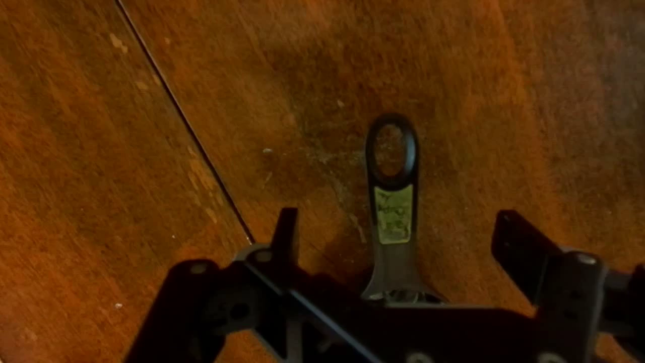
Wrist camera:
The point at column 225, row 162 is 0.0 in above the table.
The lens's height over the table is 7.4 in.
